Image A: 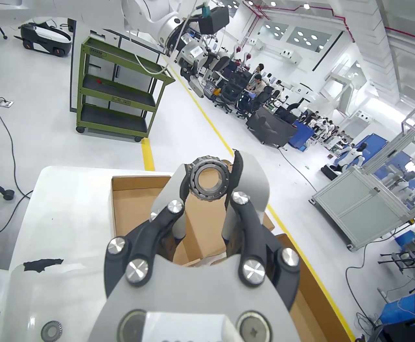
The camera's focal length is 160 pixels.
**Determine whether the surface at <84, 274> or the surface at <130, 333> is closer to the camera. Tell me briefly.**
Pretty sure it's the surface at <130, 333>.

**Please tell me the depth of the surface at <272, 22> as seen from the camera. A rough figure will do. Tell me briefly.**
Looks like 611 cm.

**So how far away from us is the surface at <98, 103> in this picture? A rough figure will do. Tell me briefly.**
Close to 157 cm.

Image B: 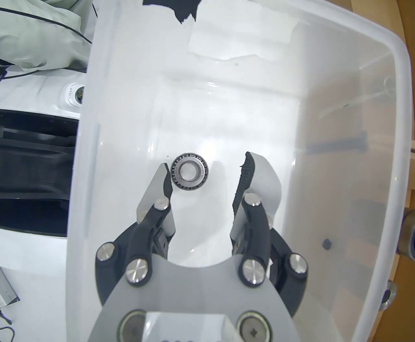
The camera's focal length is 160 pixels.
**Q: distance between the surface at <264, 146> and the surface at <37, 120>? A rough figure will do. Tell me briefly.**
They're about 55 cm apart.

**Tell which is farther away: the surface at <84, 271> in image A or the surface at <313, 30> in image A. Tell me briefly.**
Probably the surface at <313, 30> in image A.

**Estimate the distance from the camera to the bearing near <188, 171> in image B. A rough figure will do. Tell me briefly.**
16 cm.

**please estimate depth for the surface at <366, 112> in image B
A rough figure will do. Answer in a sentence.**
The surface at <366, 112> in image B sits about 11 cm away.

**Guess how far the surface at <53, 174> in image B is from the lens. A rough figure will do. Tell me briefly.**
Maybe 43 cm.

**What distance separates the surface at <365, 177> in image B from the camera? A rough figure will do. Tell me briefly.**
Maybe 11 cm.

